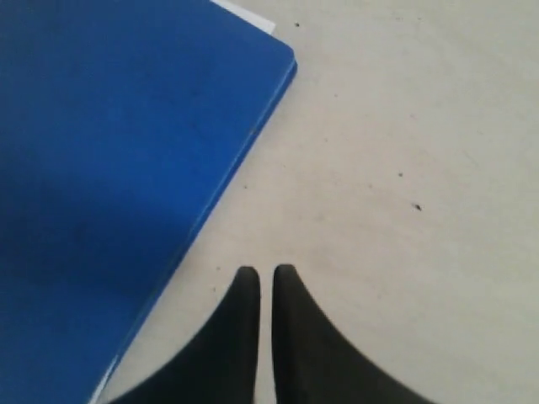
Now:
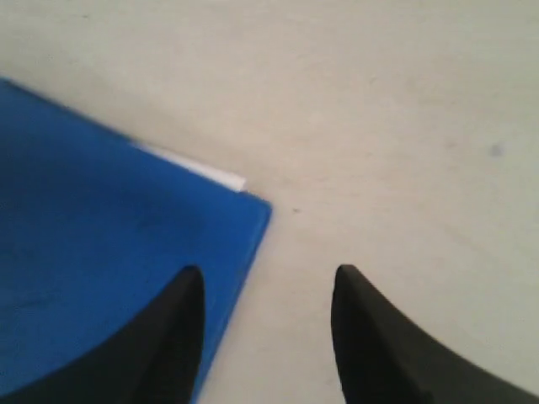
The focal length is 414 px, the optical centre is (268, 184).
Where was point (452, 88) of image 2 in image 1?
out of view
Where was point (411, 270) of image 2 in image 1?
[415, 79]
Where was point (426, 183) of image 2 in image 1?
out of view
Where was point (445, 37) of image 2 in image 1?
out of view
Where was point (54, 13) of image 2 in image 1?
out of view
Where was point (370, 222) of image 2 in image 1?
[374, 31]
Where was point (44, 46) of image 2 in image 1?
out of view
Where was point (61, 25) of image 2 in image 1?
out of view
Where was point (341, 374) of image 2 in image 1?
on the gripper
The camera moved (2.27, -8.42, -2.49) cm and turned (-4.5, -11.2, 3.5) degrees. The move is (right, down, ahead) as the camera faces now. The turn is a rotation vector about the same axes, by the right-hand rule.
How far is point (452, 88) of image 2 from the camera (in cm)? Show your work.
In image 1: out of view, so can't triangulate
Depth ~ 15.2 cm
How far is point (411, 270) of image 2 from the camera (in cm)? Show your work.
In image 1: (415, 79)
Lens distortion: small
With the camera's turn undone = (415, 79) rotated by (4.5, 11.2, -3.5) degrees = (511, 19)
Shift in y = 19 - 270 = -251 px
Pixels from centre = 19 - 184 = -165 px
Depth = (focal length * move down - pixels from centre * move ahead) / shift = (414 * (-8.42) - (-165) * (-2.49)) / (-251) = (-3485.88 - 410.85) / (-251) = -3896.73 / (-251) = 15.5 cm
